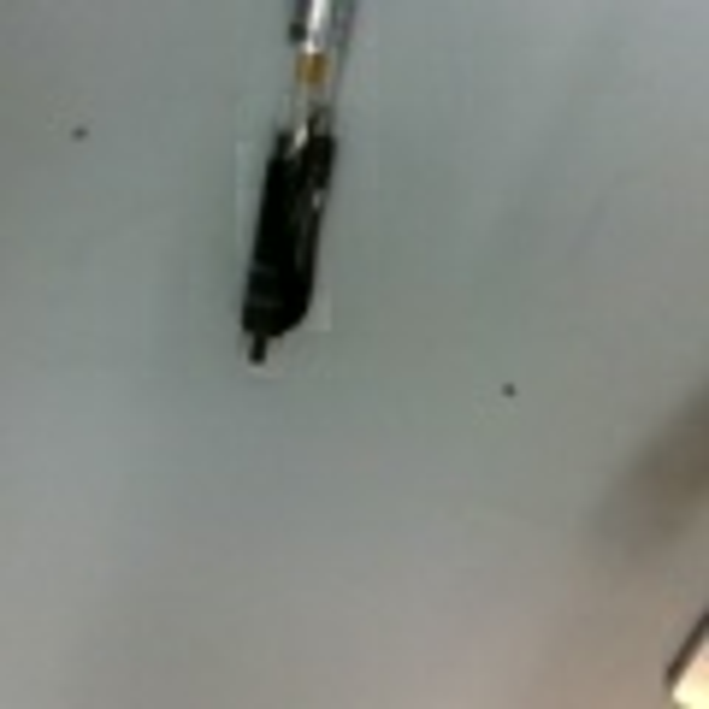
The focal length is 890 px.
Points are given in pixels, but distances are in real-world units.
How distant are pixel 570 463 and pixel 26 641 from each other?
16.3 centimetres

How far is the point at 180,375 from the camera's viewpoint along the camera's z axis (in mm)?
236

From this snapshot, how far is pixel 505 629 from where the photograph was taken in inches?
10.07

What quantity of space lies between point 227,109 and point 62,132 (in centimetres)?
4.0

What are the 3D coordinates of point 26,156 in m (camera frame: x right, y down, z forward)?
(-0.086, -0.054, 0.218)

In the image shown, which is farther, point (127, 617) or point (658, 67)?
point (127, 617)

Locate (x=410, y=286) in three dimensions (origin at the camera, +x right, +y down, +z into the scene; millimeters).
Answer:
(7, -24, 226)

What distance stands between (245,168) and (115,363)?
0.062 m

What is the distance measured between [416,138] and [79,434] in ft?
0.387

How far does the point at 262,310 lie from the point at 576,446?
9.0 cm

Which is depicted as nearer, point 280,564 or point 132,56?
point 132,56

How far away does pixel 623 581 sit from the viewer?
0.821ft

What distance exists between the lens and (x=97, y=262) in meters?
0.226

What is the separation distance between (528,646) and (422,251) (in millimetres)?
118

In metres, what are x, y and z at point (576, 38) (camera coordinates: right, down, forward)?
(0.044, -0.078, 0.205)

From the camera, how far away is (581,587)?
0.824ft

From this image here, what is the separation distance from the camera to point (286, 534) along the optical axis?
24.9 centimetres

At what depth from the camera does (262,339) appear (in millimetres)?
223

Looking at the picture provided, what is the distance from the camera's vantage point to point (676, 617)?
0.831 feet

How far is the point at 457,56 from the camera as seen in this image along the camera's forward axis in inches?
8.12

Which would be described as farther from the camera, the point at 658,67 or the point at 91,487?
the point at 91,487
